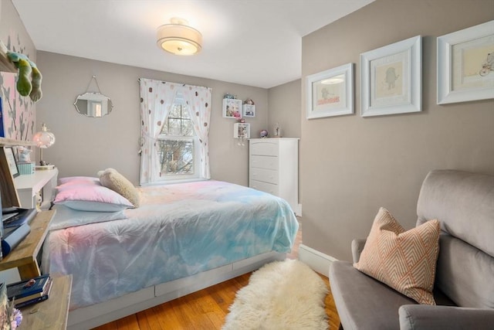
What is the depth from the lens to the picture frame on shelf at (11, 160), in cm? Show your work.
Opposite edges: (7, 146), (15, 177)
Physical size across the line of sight ≈ 22.4 cm
Size in the image = sqrt((15 - 7)^2 + (177 - 146)^2) = 32 px
Focal length ≈ 240 px
Distance from the camera = focal length * physical size / size in the image = 240 * 22.4 / 32 = 168.0 cm
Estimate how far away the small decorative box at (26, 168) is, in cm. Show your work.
Opposite edges: (17, 168), (35, 168)
Physical size across the line of sight ≈ 14.2 cm
Size in the image = 35 - 17 = 18 px
Distance from the camera = focal length * physical size / size in the image = 240 * 14.2 / 18 = 189.3 cm
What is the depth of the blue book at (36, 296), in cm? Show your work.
Opposite edges: (15, 306), (52, 280)
Physical size across the line of sight ≈ 15.8 cm
Size in the image = sqrt((52 - 15)^2 + (306 - 280)^2) = 45 px
Distance from the camera = focal length * physical size / size in the image = 240 * 15.8 / 45 = 84.3 cm
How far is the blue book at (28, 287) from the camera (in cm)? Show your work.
Opposite edges: (6, 293), (49, 282)
Physical size across the line of sight ≈ 15.6 cm
Size in the image = sqrt((49 - 6)^2 + (293 - 282)^2) = 44 px
Distance from the camera = focal length * physical size / size in the image = 240 * 15.6 / 44 = 85.1 cm
